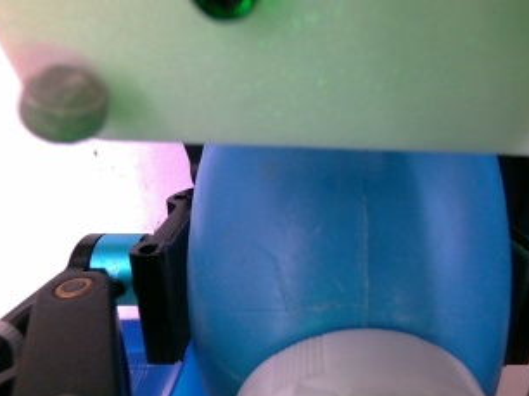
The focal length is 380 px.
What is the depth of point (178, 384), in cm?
25.4
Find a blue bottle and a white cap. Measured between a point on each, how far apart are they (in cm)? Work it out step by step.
Blue bottle: at (350, 239), depth ≈ 6.4 cm
White cap: at (367, 370), depth ≈ 5.4 cm
Offset across the image ≈ 1.8 cm
Depth offset = 6.4 - 5.4 = 1.0 cm
Distance = √(offset across the image² + depth offset²) = √(1.8² + 1.0²) = 2.1 cm
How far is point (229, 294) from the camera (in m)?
0.066
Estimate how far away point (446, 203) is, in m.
0.067
